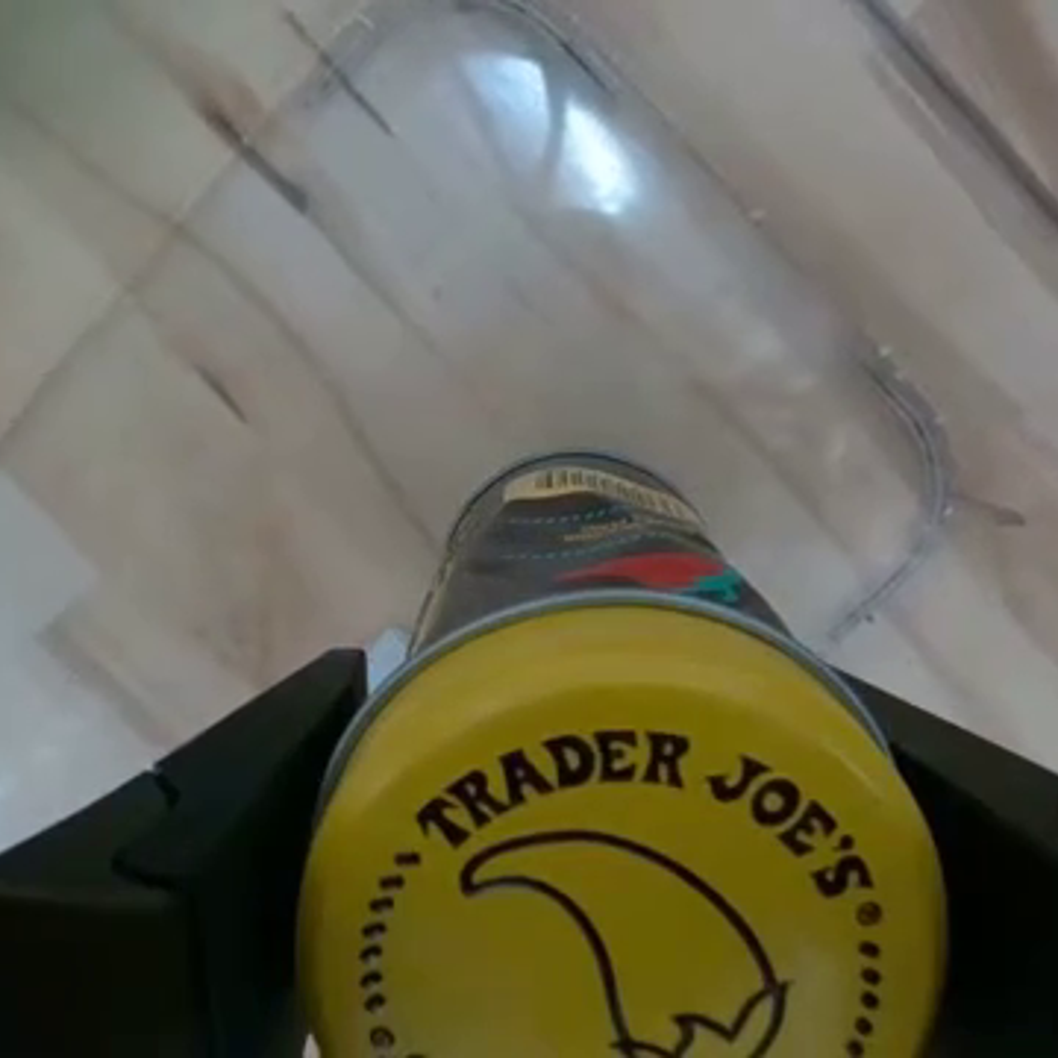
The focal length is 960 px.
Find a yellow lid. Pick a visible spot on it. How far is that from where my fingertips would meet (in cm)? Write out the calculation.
Where the fingertips would meet: pixel (581, 696), depth ≈ 10.9 cm
Yellow lid: pixel (621, 871), depth ≈ 6.7 cm
Forward = object depth - fingertip depth = 6.7 - 10.9 = -4.2 cm
Right of the fingertips ≈ -0.1 cm
Down from the fingertips ≈ 0.5 cm
Straight-line distance = √(forward² + right² + down²) = √((-4.2)² + (-0.1)² + 0.5²) = 4.2 cm
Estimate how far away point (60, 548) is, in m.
0.194
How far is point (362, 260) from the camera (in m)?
0.178
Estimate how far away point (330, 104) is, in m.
0.172
